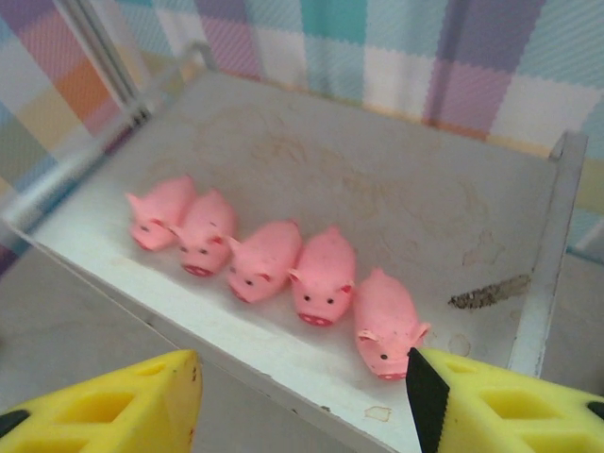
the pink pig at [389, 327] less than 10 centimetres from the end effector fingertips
Yes.
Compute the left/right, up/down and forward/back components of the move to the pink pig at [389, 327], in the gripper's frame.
3.8 centimetres to the right, 3.9 centimetres down and 5.9 centimetres forward.
